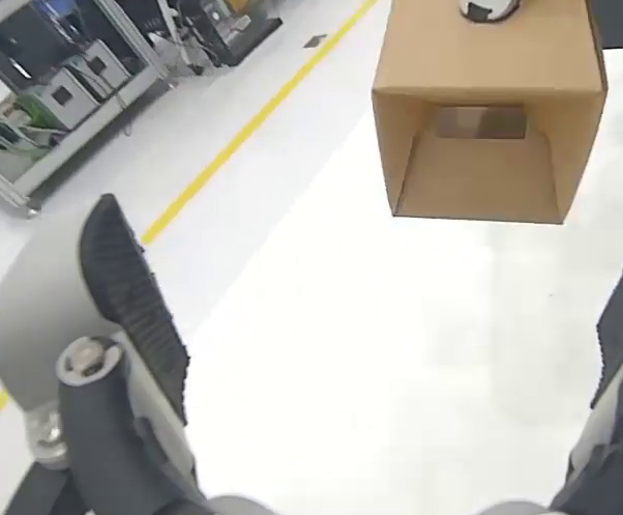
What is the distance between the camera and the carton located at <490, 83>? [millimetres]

165 mm

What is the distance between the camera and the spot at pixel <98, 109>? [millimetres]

2893 mm

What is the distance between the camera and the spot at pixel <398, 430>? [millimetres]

379 mm

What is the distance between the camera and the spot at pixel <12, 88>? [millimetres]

3018 mm

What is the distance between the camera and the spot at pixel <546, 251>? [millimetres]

407 mm

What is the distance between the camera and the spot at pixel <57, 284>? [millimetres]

89 mm

